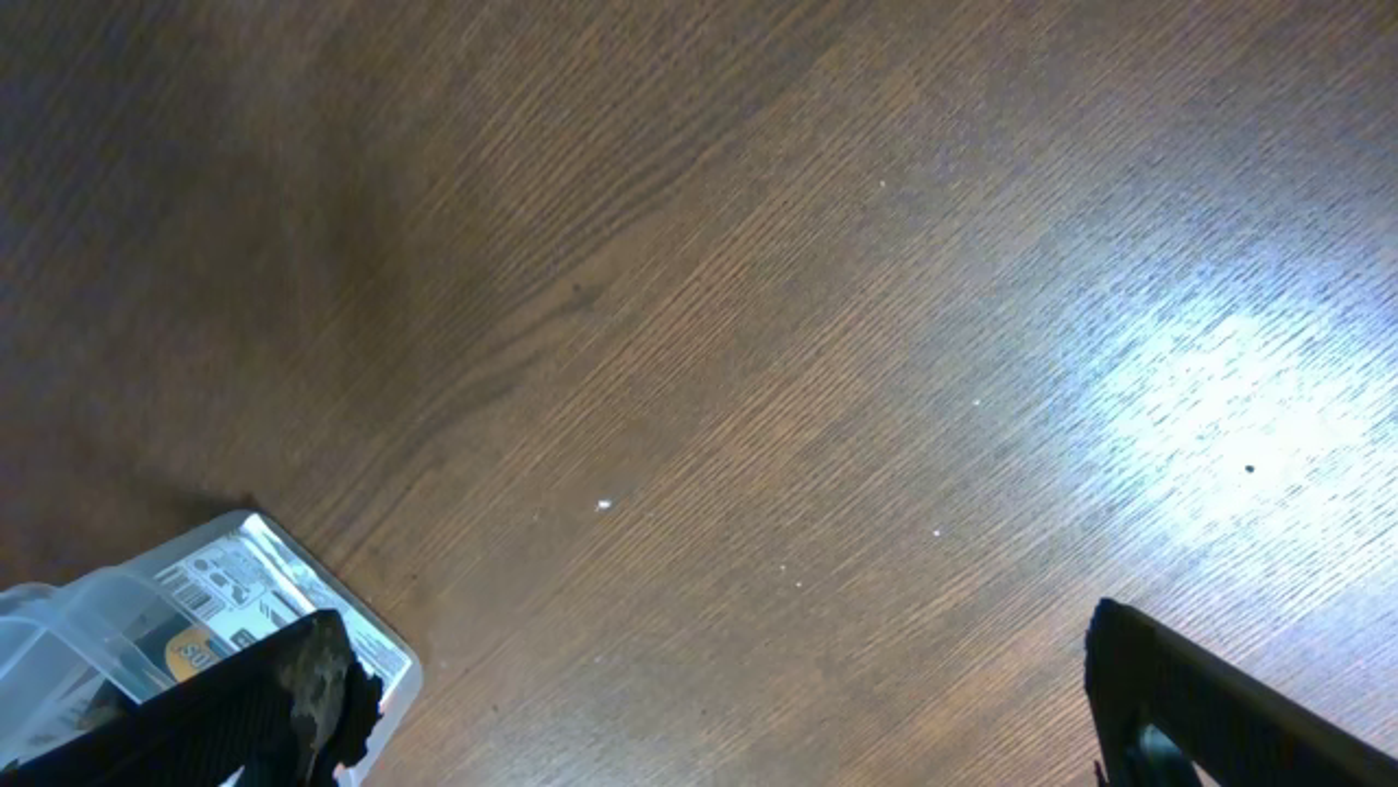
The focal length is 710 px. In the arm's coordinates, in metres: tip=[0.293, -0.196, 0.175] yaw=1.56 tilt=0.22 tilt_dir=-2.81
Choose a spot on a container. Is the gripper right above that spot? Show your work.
Container: at (110, 637)
Where the gripper would land: (732, 378)
Gap right in the picture ≈ -0.186 m
Gap up in the picture ≈ -0.066 m
Picture right, in the arm's axes = (cos(yaw), sin(yaw)) = (cos(1.56), sin(1.56)) = (0.011, 1.000)
Picture up, in the arm's axes = (-sin(yaw), cos(yaw)) = (-1.000, 0.011)
Move = gap right · picture right + gap up · picture up = -0.186 · (0.011, 1.000) + (-0.066) · (-1.000, 0.011) = (0.064, -0.187) m
Goal = tip + move = (0.293, -0.196) + (0.064, -0.187) = (0.357, -0.383) m
Distance to move = √(0.064² + (-0.187)²) = 0.198 m
Lined up (within 0.02 m)? 0.198 ≥ 0.02, so no
